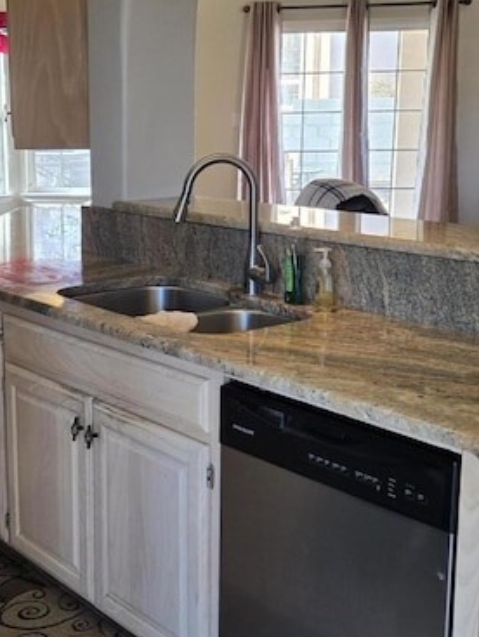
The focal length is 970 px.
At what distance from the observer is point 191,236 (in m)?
3.12

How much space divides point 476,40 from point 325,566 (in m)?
5.56

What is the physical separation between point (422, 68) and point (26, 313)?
4927 millimetres

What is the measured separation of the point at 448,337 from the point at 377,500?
647mm

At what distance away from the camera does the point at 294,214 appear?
3.05 meters

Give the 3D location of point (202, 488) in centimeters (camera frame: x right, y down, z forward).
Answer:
(-9, 38, 220)

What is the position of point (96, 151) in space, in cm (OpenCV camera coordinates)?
(-52, -60, 347)

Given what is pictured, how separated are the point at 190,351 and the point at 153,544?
53cm

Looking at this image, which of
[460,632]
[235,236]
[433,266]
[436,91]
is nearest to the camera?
[460,632]

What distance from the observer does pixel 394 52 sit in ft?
22.7

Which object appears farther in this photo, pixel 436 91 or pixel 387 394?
pixel 436 91

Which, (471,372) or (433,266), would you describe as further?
(433,266)

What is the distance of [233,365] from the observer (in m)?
2.06

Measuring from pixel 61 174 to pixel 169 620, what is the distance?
670 centimetres

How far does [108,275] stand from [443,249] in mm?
1127

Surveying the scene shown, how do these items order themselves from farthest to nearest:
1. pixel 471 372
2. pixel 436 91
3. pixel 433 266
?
pixel 436 91
pixel 433 266
pixel 471 372

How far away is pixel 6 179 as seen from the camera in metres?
8.42

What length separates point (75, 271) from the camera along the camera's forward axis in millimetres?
3117

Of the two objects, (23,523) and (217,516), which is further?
(23,523)

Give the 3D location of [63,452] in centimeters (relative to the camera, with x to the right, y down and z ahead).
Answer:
(-48, 36, 263)

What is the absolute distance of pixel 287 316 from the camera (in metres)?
2.66

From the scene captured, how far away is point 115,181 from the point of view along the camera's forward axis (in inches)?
135

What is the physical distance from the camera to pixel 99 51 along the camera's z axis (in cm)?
333
